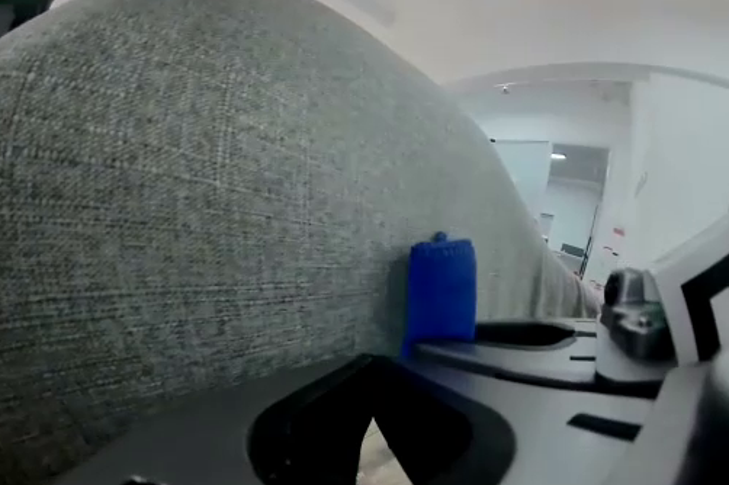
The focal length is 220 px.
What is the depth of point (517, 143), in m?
3.002
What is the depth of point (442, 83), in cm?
194.7
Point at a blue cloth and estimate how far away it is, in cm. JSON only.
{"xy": [443, 267], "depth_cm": 12.7}
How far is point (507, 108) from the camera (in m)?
2.931
